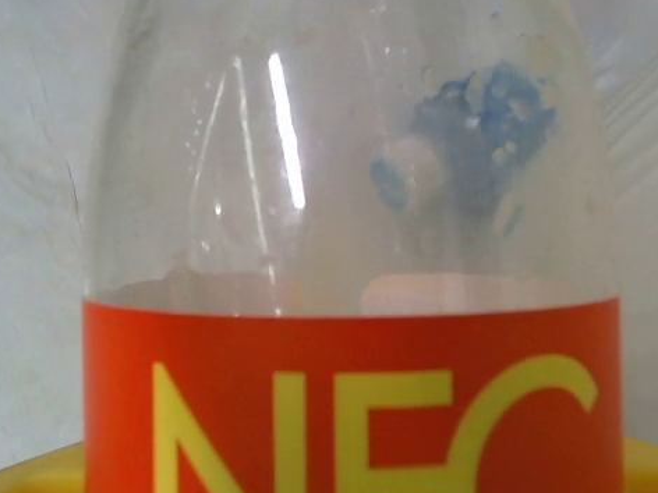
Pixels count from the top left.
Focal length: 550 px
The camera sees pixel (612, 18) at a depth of 39cm.
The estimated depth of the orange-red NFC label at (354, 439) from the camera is 5cm.
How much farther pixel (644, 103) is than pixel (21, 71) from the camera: 10cm.
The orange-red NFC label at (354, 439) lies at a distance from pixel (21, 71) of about 28cm.
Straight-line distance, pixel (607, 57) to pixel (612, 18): 4cm.
